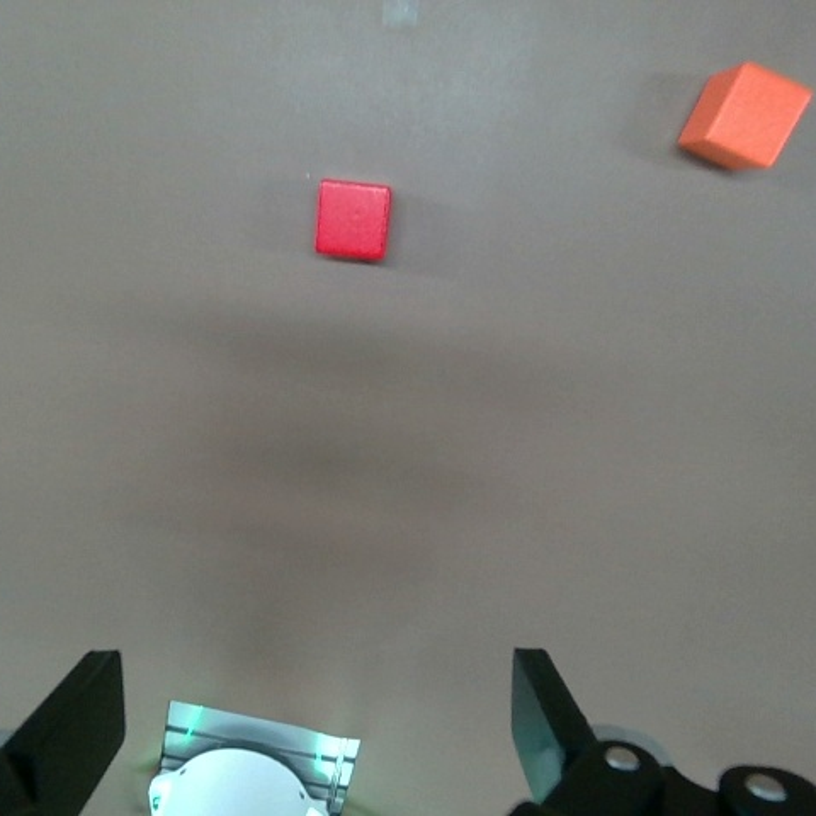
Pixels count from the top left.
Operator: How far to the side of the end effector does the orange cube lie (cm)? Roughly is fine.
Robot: right 26 centimetres
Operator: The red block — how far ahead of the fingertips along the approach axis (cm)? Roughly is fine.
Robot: around 31 centimetres
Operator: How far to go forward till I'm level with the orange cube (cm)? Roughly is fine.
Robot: around 28 centimetres
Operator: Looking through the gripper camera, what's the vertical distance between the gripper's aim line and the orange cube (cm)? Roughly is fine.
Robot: up 23 centimetres
